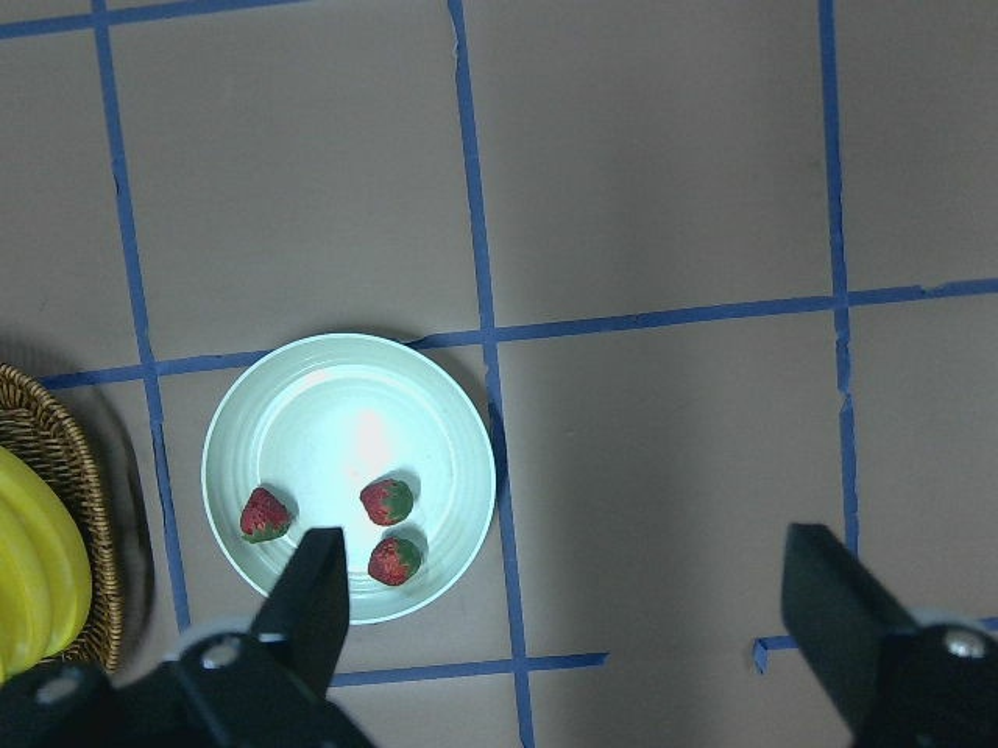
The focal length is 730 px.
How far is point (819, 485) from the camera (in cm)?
50.5
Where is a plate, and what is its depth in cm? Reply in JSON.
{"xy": [336, 412], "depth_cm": 50.1}
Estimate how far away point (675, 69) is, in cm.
47.7
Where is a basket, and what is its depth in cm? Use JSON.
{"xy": [80, 469], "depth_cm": 48.7}
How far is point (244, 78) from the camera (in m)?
0.484
